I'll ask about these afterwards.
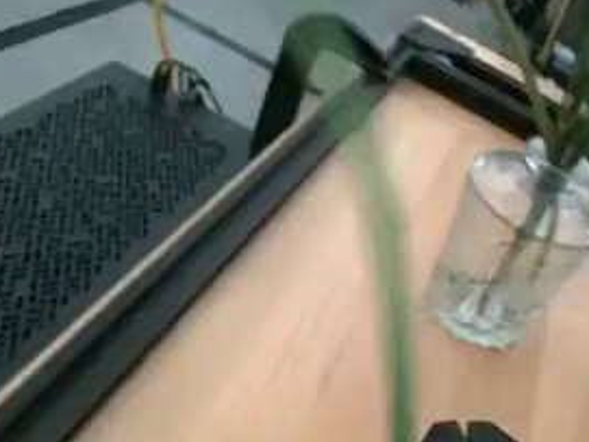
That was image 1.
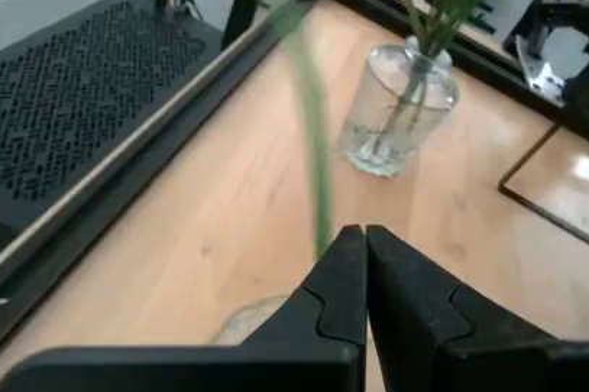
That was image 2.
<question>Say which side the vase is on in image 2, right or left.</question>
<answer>right</answer>
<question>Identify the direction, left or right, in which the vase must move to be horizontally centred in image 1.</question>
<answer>left</answer>
